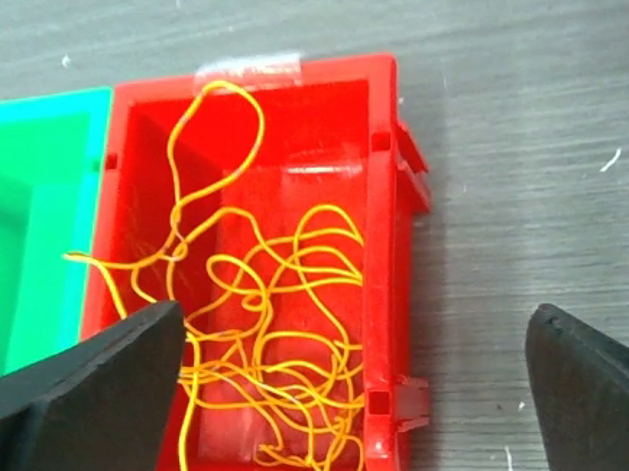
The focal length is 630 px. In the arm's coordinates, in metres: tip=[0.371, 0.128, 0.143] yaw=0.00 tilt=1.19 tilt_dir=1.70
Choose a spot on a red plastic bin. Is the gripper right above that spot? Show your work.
Red plastic bin: pixel (337, 158)
Spot straight below the gripper: (445, 368)
Error right in the picture ~ -0.043 m
Error up in the picture ~ 0.096 m
Picture right, in the arm's axes = (cos(yaw), sin(yaw)) = (cos(0.00), sin(0.00)) = (1.000, 0.000)
Picture up, in the arm's axes = (-sin(yaw), cos(yaw)) = (0.000, 1.000)
Move = error right * picture right + error up * picture up = -0.043 * (1.000, 0.000) + 0.096 * (0.000, 1.000) = (-0.043, 0.096) m
New position = tip + move = (0.371, 0.128) + (-0.043, 0.096) = (0.328, 0.224) m
Distance to move = sqrt((-0.043)**2 + 0.096**2) = 0.105 m
Lined up (within 0.02 m)? 0.105 >= 0.02, so no
